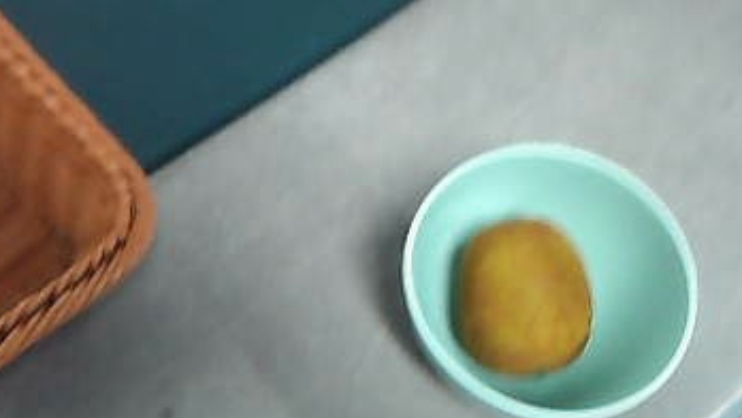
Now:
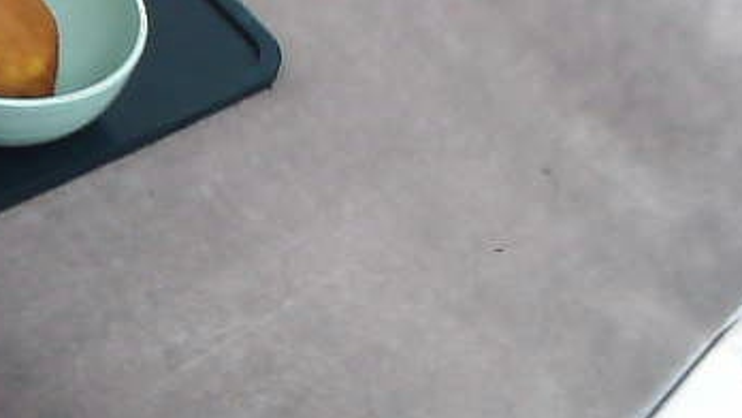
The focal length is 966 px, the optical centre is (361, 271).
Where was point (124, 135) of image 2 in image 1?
[354, 19]
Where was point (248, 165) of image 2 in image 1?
[471, 34]
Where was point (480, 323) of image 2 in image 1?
[709, 176]
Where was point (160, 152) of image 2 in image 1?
[388, 31]
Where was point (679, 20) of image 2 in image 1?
out of view
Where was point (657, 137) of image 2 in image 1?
out of view
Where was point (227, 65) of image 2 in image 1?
out of view
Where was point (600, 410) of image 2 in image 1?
out of view
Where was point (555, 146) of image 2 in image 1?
out of view
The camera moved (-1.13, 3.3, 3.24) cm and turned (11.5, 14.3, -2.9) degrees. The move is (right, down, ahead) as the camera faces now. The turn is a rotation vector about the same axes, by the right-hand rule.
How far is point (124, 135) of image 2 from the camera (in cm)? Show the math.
Match in image 1: (354, 19)
Lens distortion: small
Corrected for the turn = (354, 19) rotated by (-11.5, -14.3, 2.9) degrees = (119, 208)
Disparity in y = 208 - 135 = 73 px
Pixels from centre = 208 - 271 = -63 px
Depth = (focal length · move down - pixels from centre · move ahead) / disparity = (966 · 3.3 - (-63) · 3.24) / 73 = (3187.8 - (-204.12)) / 73 = 3391.92 / 73 = 46.5 cm
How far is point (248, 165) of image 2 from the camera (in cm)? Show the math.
Match in image 1: (471, 34)
Lens distortion: small
Corrected for the turn = (471, 34) rotated by (-11.5, -14.3, 2.9) degrees = (235, 233)
Disparity in y = 233 - 165 = 68 px
Pixels from centre = 233 - 271 = -38 px
Depth = (focal length · move down - pixels from centre · move ahead) / disparity = (966 · 3.3 - (-38) · 3.24) / 68 = (3187.8 - (-123.12)) / 68 = 3310.92 / 68 = 48.7 cm
